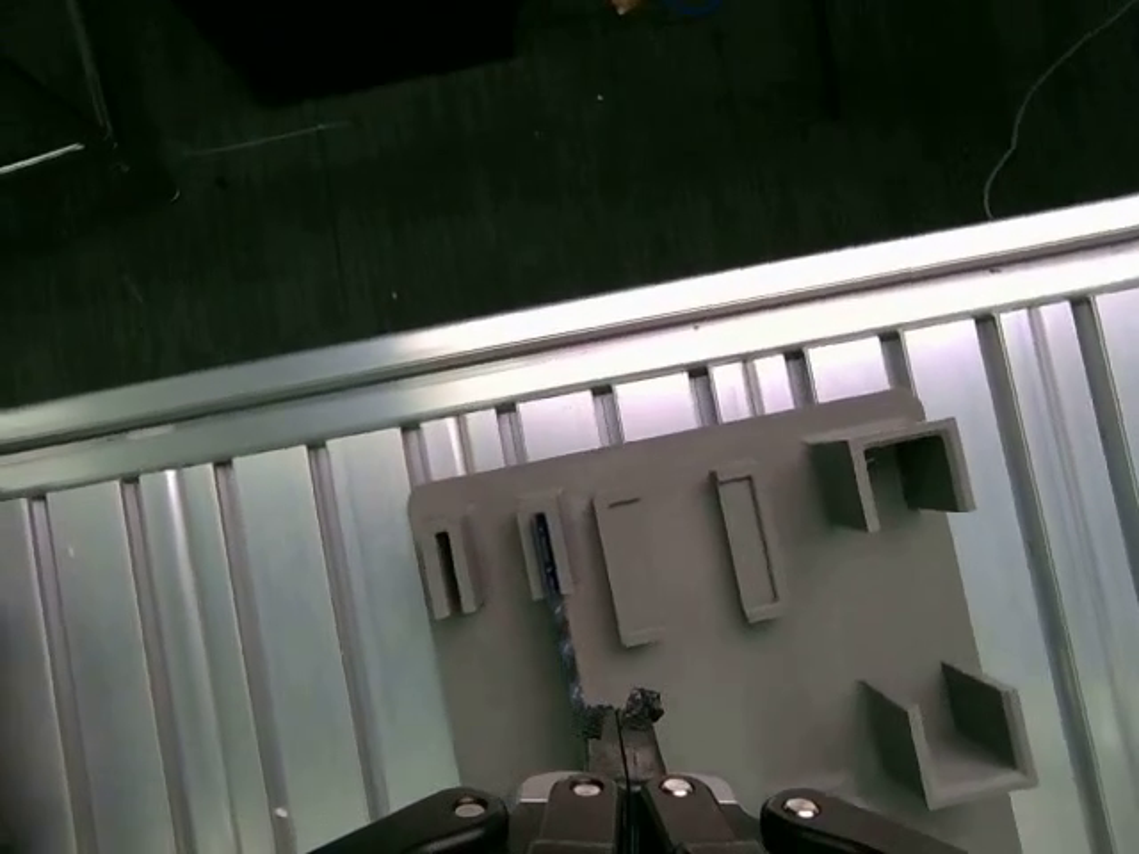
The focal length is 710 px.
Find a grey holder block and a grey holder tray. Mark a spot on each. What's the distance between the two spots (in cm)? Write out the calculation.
Grey holder block: at (954, 757), depth ~ 25.0 cm
Grey holder tray: at (757, 570), depth ~ 26.5 cm
Gap across the image ~ 9.4 cm
Depth gap = 26.5 - 25.0 = 1.5 cm
Total distance = sqrt(gap across the image**2 + depth gap**2) = sqrt(9.4**2 + 1.5**2) = 9.5 cm
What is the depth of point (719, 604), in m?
0.27
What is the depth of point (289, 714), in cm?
28.2
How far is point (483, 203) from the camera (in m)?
1.11
